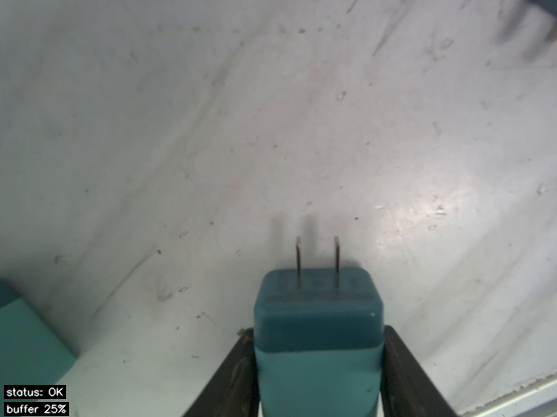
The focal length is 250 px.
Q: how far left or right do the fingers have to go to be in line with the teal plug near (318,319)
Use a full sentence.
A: The left/right displacement of the teal plug near (318,319) relative to the tool tip is 0.2 cm right.
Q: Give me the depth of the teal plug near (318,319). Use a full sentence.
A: The teal plug near (318,319) lies at roughly 7.2 cm from the camera.
